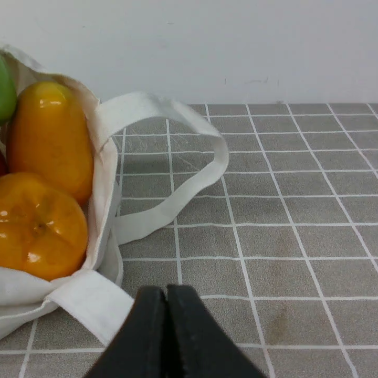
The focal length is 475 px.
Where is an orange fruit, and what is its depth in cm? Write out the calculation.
Position in the image: (25, 225)
Endpoints: (17, 269), (38, 175)
Apparent span = √((38 - 17)² + (269 - 175)²) = 96 px
True span ≈ 6.1 cm
Depth = focal length × true span / apparent span = 475 × 6.1 / 96 = 30.2 cm
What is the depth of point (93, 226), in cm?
32.6
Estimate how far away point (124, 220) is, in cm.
38.7
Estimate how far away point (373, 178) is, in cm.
45.9
